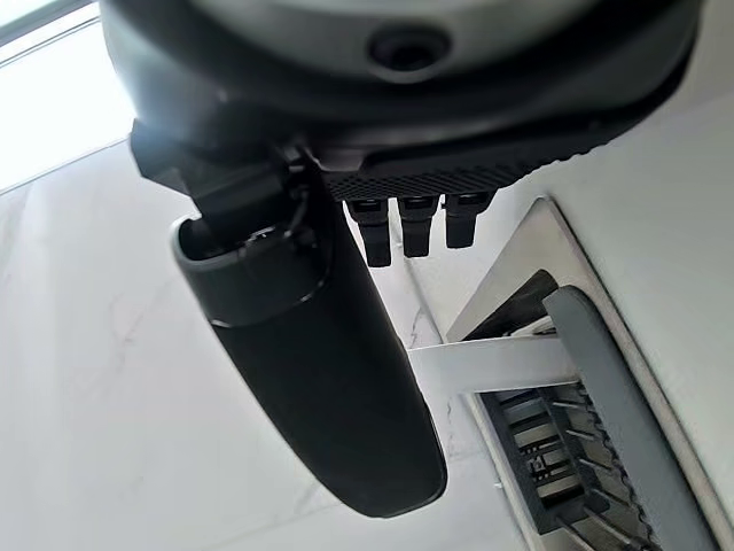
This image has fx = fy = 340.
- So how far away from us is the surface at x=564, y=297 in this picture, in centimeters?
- 14.2 centimeters
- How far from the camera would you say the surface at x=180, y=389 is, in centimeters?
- 57.5 centimeters
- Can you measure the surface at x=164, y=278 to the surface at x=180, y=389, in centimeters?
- 20.3 centimeters
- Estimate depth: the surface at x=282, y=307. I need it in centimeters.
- 6.0 centimeters
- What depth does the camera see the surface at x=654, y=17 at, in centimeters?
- 5.2 centimeters
